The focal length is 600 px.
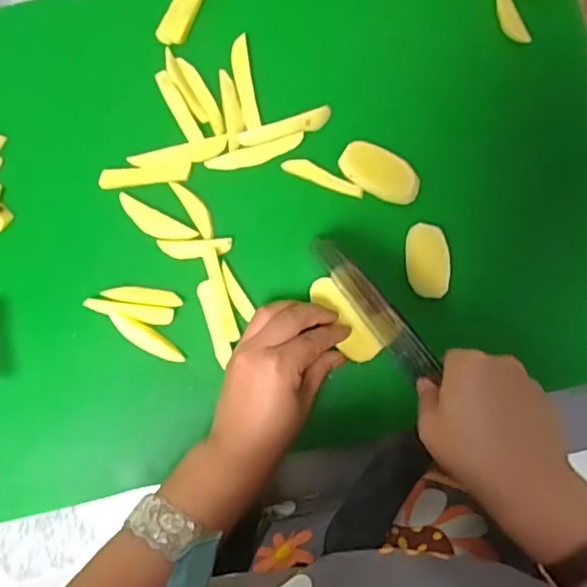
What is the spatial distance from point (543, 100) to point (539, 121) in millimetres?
16

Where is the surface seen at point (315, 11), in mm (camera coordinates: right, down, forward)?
(18, -233, 496)

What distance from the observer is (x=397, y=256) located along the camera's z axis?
47.3 cm

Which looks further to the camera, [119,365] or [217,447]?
[119,365]

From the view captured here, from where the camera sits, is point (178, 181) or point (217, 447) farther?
point (178, 181)

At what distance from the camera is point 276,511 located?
419mm

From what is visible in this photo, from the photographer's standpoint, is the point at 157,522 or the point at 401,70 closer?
the point at 157,522

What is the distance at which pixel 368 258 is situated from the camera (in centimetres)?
48.0

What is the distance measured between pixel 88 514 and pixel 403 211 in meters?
0.348

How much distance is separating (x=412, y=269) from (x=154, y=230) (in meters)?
0.203

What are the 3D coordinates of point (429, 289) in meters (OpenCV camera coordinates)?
(0.104, -0.003, 0.459)

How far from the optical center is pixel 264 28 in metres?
0.490

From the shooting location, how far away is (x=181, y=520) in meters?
0.370

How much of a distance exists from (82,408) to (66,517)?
0.088 metres

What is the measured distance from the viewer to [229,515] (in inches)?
14.84

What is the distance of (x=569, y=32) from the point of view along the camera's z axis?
0.468 metres

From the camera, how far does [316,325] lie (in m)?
0.441

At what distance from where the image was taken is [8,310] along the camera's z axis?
47.4 cm

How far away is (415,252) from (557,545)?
23.2 cm

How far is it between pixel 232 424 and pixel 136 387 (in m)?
0.109

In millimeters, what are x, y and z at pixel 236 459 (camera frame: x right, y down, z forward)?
(-37, 108, 388)
